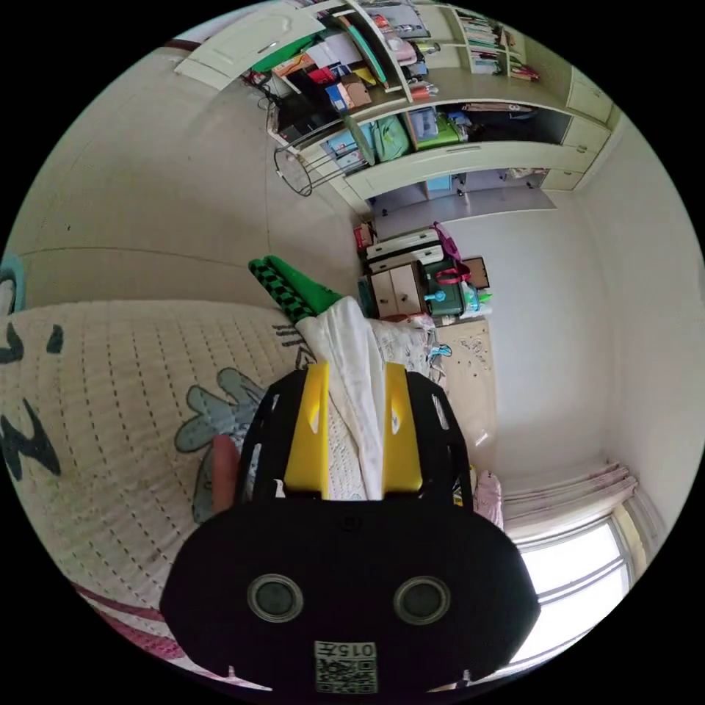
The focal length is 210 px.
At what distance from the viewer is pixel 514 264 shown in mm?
2173

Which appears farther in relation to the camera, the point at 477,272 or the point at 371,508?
the point at 477,272

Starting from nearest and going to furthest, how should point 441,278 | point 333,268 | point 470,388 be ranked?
point 333,268, point 441,278, point 470,388

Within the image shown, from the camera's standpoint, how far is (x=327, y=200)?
6.353ft

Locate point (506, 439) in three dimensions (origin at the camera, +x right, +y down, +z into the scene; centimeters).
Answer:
(235.8, 124.1, 256.9)

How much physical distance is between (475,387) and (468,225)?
91.42 inches

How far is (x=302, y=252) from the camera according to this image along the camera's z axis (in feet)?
4.800

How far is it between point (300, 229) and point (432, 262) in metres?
1.633

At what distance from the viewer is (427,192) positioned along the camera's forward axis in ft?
7.612

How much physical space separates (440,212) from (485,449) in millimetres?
3620

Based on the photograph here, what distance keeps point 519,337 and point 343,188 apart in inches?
122.25

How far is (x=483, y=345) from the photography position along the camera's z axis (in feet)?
8.347

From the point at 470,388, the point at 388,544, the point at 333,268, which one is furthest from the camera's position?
the point at 470,388

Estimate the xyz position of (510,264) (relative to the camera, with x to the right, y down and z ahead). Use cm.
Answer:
(215.5, -130.4, 219.9)

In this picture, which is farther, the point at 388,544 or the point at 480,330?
the point at 480,330

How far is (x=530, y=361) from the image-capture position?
230.5 centimetres

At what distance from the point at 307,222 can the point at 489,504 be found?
3247 mm

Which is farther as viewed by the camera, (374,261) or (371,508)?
(374,261)

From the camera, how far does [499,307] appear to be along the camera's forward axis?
2390mm

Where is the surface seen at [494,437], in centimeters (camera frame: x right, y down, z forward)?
(215.5, 119.6, 263.2)

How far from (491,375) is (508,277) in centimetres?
139.2

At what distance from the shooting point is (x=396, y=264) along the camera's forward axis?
7.585ft

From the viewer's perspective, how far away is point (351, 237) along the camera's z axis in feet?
7.647
